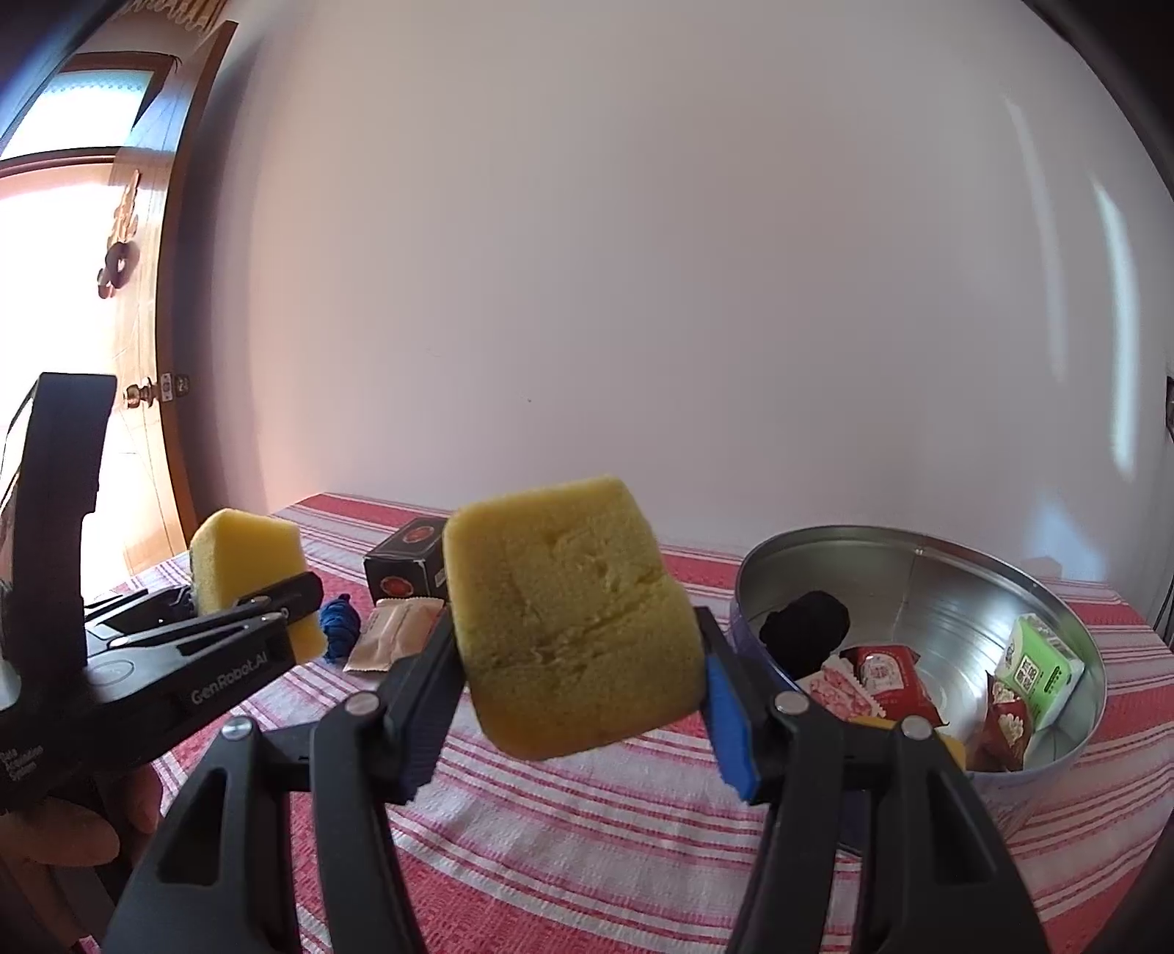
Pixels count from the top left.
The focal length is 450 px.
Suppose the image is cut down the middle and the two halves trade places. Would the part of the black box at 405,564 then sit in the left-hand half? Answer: no
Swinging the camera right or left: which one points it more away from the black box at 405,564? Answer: right
